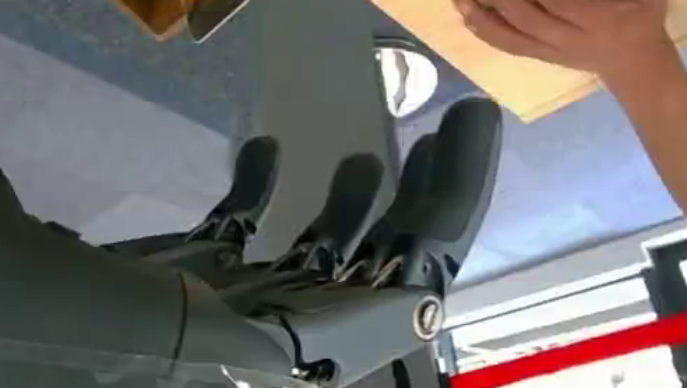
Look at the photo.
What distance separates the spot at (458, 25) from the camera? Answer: About 439mm.
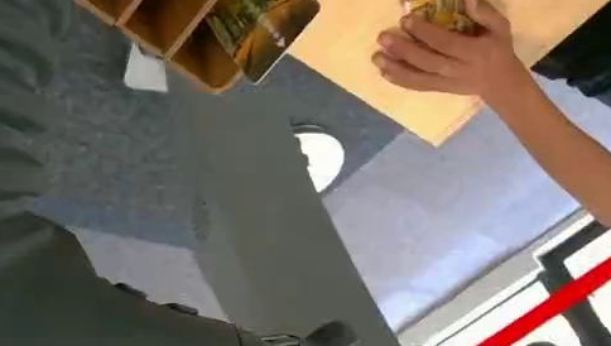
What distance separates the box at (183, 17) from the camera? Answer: About 293mm.
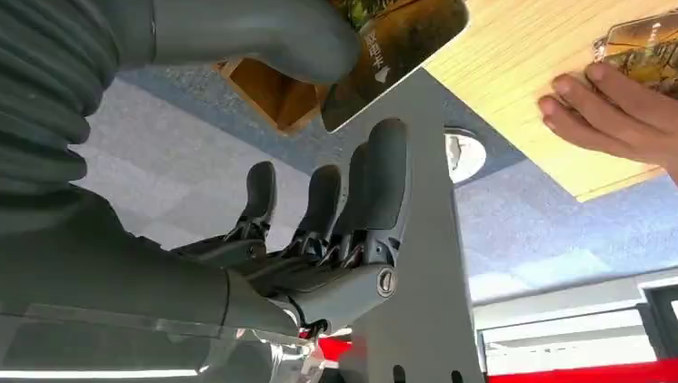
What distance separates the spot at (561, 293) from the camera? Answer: About 2893mm.
